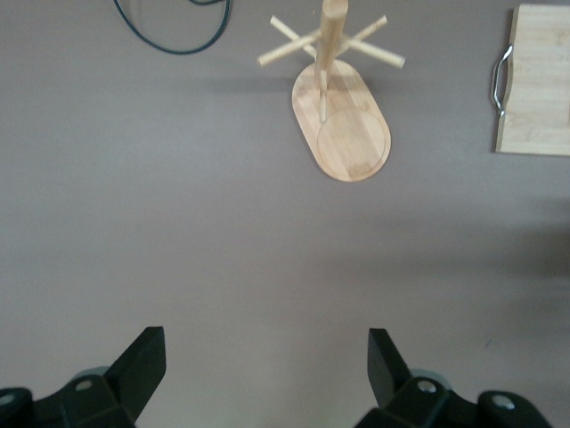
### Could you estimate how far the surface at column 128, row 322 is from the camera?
67.6cm

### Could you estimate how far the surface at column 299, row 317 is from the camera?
66.2cm

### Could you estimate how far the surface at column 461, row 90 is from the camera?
59.9cm

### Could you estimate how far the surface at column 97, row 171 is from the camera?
64.1cm

